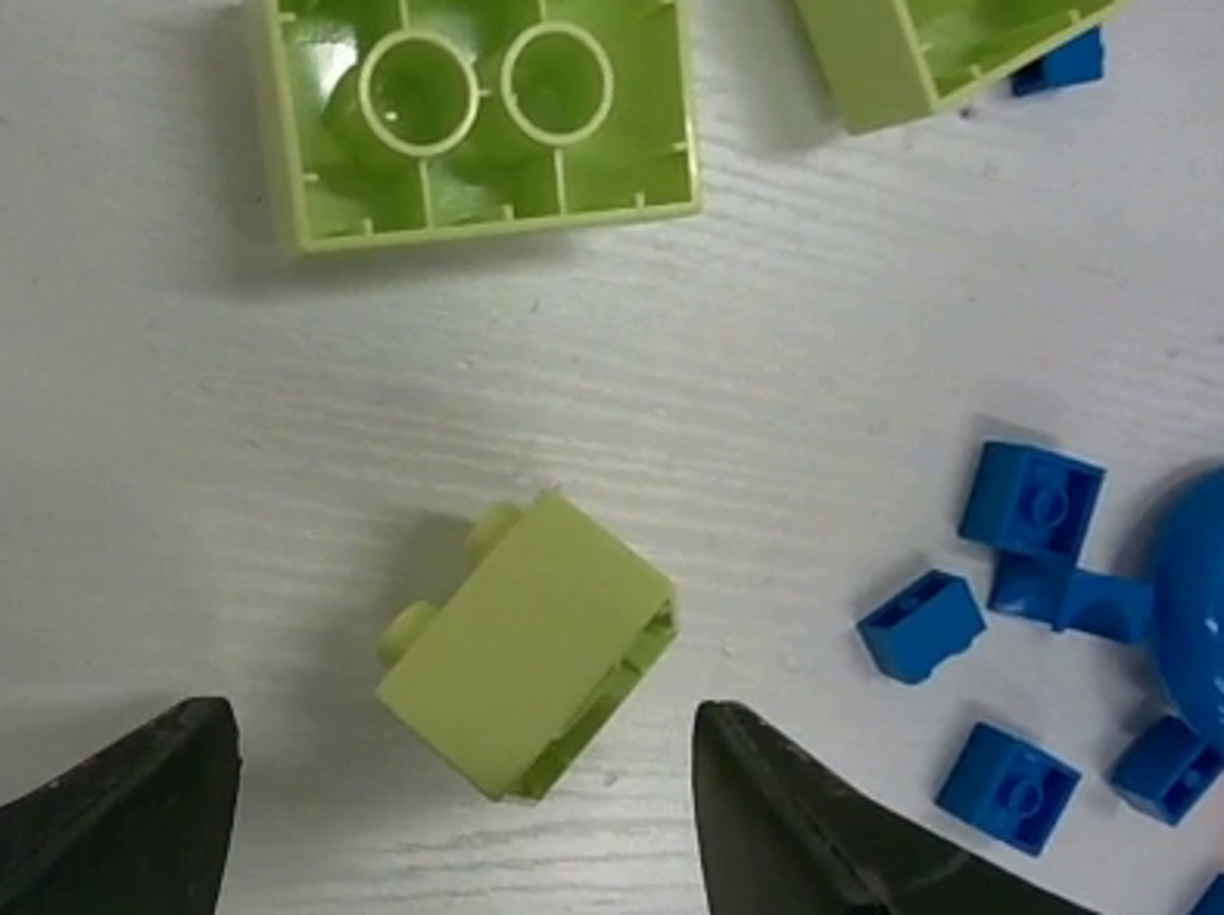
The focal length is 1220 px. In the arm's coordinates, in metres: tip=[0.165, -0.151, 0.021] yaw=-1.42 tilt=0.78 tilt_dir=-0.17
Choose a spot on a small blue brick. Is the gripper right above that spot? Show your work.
Small blue brick: at (1007, 792)
Going straight down, the gripper lands at: (479, 725)
Error right in the picture ≈ 0.090 m
Error up in the picture ≈ -0.023 m
Picture right, in the arm's axes = (cos(yaw), sin(yaw)) = (cos(-1.42), sin(-1.42)) = (0.150, -0.989)
Picture up, in the arm's axes = (-sin(yaw), cos(yaw)) = (0.989, 0.150)
Move = error right × picture right + error up × picture up = 0.090 × (0.150, -0.989) + (-0.023) × (0.989, 0.150) = (-0.009, -0.092) m
Goal = tip + move = (0.165, -0.151) + (-0.009, -0.092) = (0.156, -0.243) m
Length of the move = √((-0.009)² + (-0.092)²) = 0.092 m
Lined up (within 0.02 m)? 0.092 ≥ 0.02, so no
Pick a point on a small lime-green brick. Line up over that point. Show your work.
Small lime-green brick: at (509, 676)
Going straight down, the gripper lands at: (479, 725)
Error right in the picture ≈ 0.003 m
Error up in the picture ≈ 0.007 m
Picture right, in the arm's axes = (cos(yaw), sin(yaw)) = (cos(-1.42), sin(-1.42)) = (0.150, -0.989)
Picture up, in the arm's axes = (-sin(yaw), cos(yaw)) = (0.989, 0.150)
Move = error right × picture right + error up × picture up = 0.003 × (0.150, -0.989) + 0.007 × (0.989, 0.150) = (0.007, -0.002) m
Goal = tip + move = (0.165, -0.151) + (0.007, -0.002) = (0.172, -0.153) m
Length of the move = √(0.007² + (-0.002)²) = 0.007 m
Lined up to begin with (within 0.02 m)? 0.007 < 0.02, so yes
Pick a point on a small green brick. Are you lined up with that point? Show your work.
Small green brick: at (462, 85)
Going straight down, the gripper lands at: (479, 725)
Error right in the picture ≈ -0.002 m
Error up in the picture ≈ 0.073 m
Picture right, in the arm's axes = (cos(yaw), sin(yaw)) = (cos(-1.42), sin(-1.42)) = (0.150, -0.989)
Picture up, in the arm's axes = (-sin(yaw), cos(yaw)) = (0.989, 0.150)
Move = error right × picture right + error up × picture up = -0.002 × (0.150, -0.989) + 0.073 × (0.989, 0.150) = (0.072, 0.013) m
Goal = tip + move = (0.165, -0.151) + (0.072, 0.013) = (0.237, -0.138) m
Length of the move = √(0.072² + 0.013²) = 0.073 m
Lined up (within 0.02 m)? 0.073 ≥ 0.02, so no
